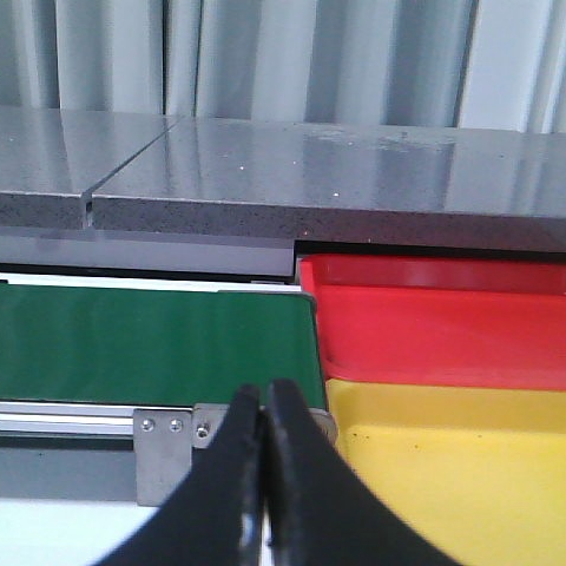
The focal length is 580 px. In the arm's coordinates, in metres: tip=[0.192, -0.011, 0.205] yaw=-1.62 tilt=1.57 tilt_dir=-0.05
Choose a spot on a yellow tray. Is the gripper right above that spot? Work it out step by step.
Yellow tray: at (507, 476)
Going straight down, the gripper lands: below the picture
Gap right in the picture ≈ 0.151 m
Gap up in the picture ≈ 0.210 m
Picture right, in the arm's axes = (cos(yaw), sin(yaw)) = (cos(-1.62), sin(-1.62)) = (-0.049, -0.999)
Picture up, in the arm's axes = (-sin(yaw), cos(yaw)) = (0.999, -0.049)
Move = gap right * picture right + gap up * picture up = 0.151 * (-0.049, -0.999) + 0.210 * (0.999, -0.049) = (0.202, -0.161) m
Goal = tip + move = (0.192, -0.011) + (0.202, -0.161) = (0.394, -0.172) m
Length of the move = sqrt(0.202^2 + (-0.161)^2) = 0.258 m
Lined up (within 0.02 m)? 0.258 >= 0.02, so no
